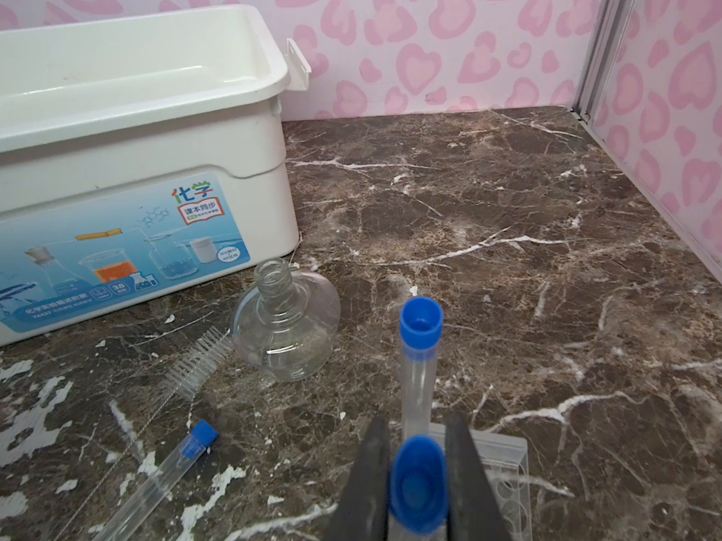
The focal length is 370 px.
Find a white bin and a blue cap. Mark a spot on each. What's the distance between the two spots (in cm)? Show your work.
White bin: at (90, 185), depth ~ 24.7 cm
Blue cap: at (422, 317), depth ~ 12.5 cm
Gap in the image plane ~ 22.8 cm
Depth gap = 24.7 - 12.5 = 12.2 cm
Total distance = sqrt(gap in the image plane**2 + depth gap**2) = sqrt(22.8**2 + 12.2**2) = 25.9 cm
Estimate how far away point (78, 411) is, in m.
0.269
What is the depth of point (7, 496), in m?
0.232
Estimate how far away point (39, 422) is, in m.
0.263
